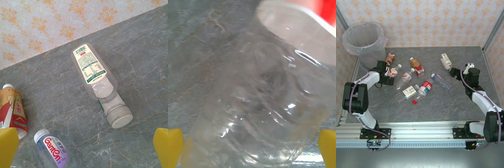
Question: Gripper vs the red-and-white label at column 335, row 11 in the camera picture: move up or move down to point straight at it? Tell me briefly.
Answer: Direction: up.

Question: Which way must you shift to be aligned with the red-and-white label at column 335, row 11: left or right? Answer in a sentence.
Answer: The answer is right.

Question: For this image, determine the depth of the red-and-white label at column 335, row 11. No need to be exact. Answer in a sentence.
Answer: The camera is 108 millimeters from the red-and-white label at column 335, row 11.

